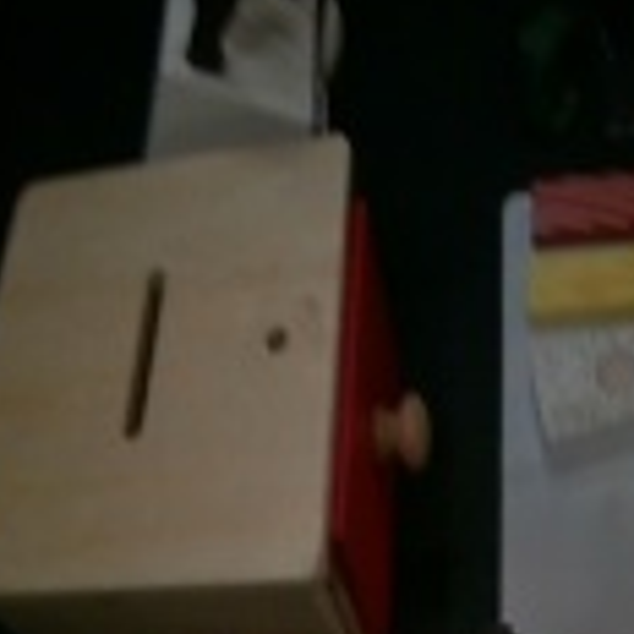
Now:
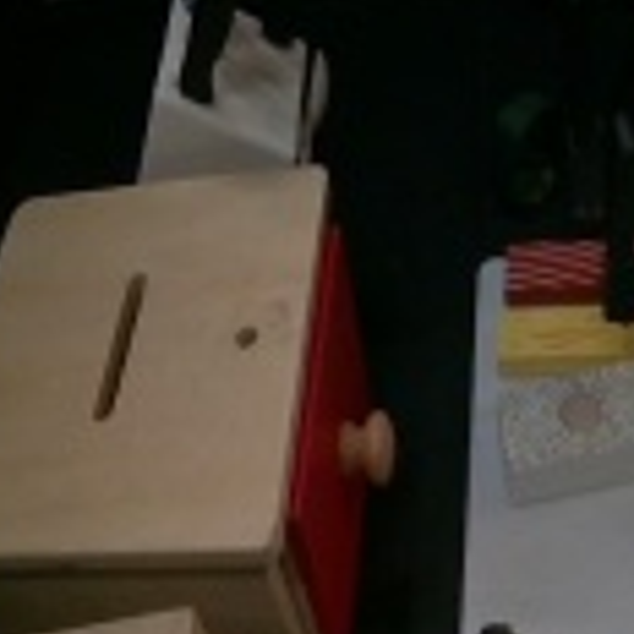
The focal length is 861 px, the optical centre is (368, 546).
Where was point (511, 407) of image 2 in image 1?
[544, 366]
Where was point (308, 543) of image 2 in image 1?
[349, 550]
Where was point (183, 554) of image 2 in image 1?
[226, 585]
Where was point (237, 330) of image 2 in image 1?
[266, 332]
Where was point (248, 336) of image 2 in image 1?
[278, 338]
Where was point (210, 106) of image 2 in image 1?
[221, 75]
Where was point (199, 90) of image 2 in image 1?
[209, 57]
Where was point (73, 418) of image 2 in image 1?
[101, 435]
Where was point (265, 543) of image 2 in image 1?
[311, 572]
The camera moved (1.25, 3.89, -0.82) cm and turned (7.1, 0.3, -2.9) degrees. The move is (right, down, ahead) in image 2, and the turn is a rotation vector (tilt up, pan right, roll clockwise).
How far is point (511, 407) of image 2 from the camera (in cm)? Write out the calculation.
Match in image 1: (544, 366)
Lens distortion: small, but non-square pixels can throw off triangulation
Depth ≈ 37.7 cm
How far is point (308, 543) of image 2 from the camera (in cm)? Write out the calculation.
Match in image 1: (349, 550)
Lens distortion: small
With the camera's turn undone = (349, 550) rotated by (-7.1, -0.3, 2.9) degrees = (341, 656)
Shift in y = 656 − 543 = 113 px
Pixels from centre = 656 − 546 = 110 px
Depth = (focal length × move down − pixels from centre × move ahead) ÷ shift = (861 × 3.89 − 110 × (-0.82)) ÷ 113 = (3349.29 − (-90.2)) ÷ 113 = 3439.49 ÷ 113 = 30.4 cm
